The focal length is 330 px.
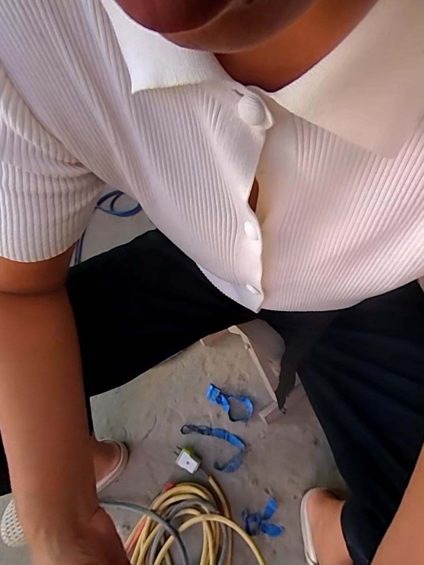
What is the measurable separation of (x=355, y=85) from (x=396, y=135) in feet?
0.098

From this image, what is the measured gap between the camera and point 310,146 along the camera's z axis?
0.184m

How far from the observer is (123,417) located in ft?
2.502

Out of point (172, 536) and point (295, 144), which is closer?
point (295, 144)

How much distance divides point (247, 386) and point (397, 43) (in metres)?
0.745

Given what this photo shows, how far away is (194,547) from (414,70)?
0.760 meters

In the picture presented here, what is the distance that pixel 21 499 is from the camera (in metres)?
0.244

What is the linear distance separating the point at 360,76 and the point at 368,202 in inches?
3.16

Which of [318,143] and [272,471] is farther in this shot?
[272,471]

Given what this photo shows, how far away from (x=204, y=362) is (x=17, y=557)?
513 millimetres

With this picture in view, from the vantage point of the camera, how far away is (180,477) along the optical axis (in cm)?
68.0

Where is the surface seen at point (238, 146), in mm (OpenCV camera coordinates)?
(15, -76, 187)

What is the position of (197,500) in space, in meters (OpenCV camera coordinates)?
(-0.028, 0.415, 0.632)

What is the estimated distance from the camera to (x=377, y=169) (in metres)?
0.181

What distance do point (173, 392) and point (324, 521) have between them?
39.5 centimetres

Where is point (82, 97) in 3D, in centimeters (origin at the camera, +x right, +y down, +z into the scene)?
(-7.4, -10.6, 19.0)

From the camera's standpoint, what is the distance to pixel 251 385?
0.789 m

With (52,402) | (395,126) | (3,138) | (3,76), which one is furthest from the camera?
(52,402)

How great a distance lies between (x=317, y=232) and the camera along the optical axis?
0.233 meters

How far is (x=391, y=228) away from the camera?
205 mm

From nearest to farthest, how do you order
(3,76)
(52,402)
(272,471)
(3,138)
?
(3,76) → (3,138) → (52,402) → (272,471)

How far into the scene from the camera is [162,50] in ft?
0.499

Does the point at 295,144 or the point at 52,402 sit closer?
the point at 295,144
